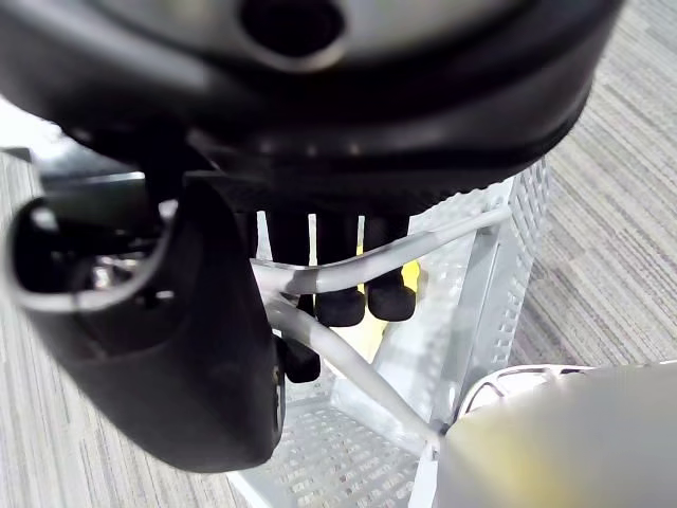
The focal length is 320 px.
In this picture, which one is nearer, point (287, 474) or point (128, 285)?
point (128, 285)

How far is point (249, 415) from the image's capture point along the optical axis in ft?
0.222

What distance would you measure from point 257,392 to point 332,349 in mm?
43

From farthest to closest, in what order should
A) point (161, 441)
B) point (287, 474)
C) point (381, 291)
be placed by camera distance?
point (287, 474)
point (381, 291)
point (161, 441)

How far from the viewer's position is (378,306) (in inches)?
4.95

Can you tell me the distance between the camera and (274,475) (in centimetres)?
22.7

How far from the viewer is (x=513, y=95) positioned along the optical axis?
0.050m

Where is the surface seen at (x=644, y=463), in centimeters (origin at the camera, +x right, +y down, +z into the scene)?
(11.6, 7.9, 12.1)

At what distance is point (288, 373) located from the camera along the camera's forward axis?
0.375 ft

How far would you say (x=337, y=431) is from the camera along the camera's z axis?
0.295 m

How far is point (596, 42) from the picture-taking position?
47mm

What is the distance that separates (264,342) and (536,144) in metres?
0.068

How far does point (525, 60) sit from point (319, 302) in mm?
95

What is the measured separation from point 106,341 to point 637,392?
22.3 cm

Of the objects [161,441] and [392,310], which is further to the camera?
[392,310]

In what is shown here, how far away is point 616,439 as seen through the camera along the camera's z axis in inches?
5.40

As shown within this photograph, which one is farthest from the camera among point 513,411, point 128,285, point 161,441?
point 513,411

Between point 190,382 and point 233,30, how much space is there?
0.164 ft

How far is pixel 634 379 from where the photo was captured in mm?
167

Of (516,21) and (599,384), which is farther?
(599,384)

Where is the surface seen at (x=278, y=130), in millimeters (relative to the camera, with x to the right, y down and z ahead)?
(-10, -19, 47)

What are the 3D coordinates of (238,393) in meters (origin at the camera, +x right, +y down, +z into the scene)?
(-0.021, 0.026, 0.062)

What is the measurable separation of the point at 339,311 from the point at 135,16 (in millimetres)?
101
